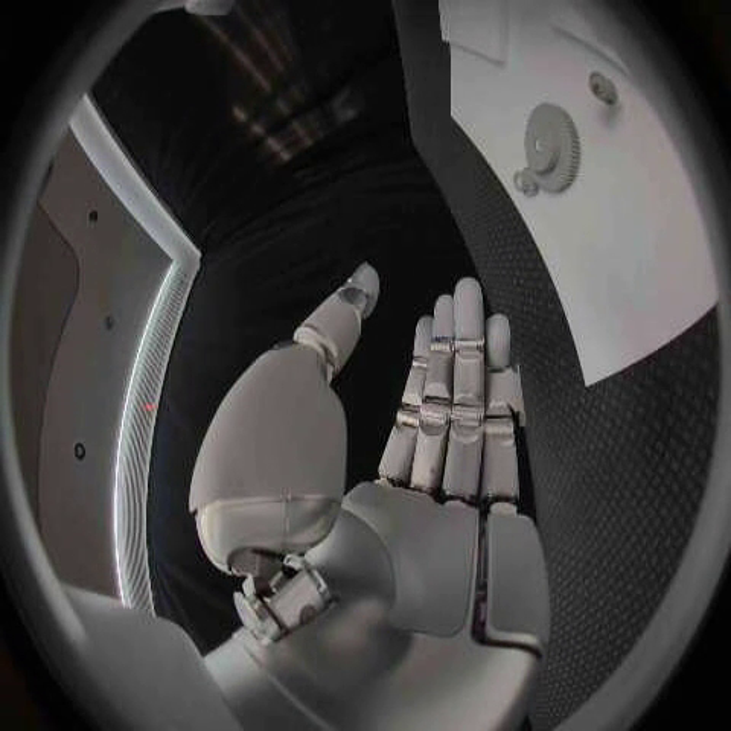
farther one between the surface at column 299, row 226 and the surface at column 376, row 221: The surface at column 299, row 226
the surface at column 320, row 265 z-depth: 95.9 centimeters
depth to the surface at column 297, row 255: 104.3 centimeters
farther of the surface at column 197, row 253 and the surface at column 319, row 226: The surface at column 197, row 253
